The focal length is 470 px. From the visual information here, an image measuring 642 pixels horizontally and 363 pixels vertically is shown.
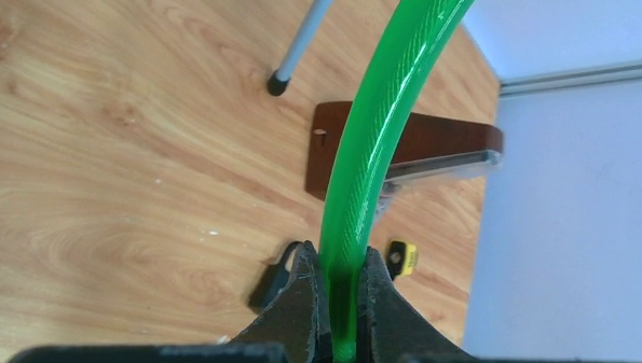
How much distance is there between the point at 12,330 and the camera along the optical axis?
30.9 centimetres

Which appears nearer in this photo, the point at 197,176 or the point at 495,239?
the point at 197,176

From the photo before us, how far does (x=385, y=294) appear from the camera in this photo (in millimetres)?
101

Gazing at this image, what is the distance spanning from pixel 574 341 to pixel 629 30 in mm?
549

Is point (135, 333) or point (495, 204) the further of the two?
point (495, 204)

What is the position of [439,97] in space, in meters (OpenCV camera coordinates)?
(0.196, -0.138, 0.763)

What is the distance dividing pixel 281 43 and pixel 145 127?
181 millimetres

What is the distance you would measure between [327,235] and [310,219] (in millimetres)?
411

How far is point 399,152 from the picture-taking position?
1.501 ft

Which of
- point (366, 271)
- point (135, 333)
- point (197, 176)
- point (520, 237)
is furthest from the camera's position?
point (520, 237)

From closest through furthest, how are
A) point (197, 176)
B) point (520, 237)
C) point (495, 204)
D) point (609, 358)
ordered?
point (197, 176) → point (609, 358) → point (520, 237) → point (495, 204)

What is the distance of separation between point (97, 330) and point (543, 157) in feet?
2.799

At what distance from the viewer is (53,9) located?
334 millimetres

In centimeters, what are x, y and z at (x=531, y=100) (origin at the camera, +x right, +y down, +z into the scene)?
(45.2, -17.4, 98.1)

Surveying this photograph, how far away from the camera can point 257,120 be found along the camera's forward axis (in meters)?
0.470

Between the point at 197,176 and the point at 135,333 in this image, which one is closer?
the point at 135,333

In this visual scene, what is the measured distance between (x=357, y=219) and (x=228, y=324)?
363mm

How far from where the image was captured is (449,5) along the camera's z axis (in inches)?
3.32

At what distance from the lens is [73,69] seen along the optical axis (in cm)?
34.3

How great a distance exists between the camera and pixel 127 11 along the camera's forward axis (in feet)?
1.228

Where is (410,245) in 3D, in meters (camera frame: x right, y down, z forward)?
(0.124, 0.088, 0.633)

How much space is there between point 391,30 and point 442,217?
0.708 meters

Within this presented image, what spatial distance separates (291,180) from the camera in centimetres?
50.3
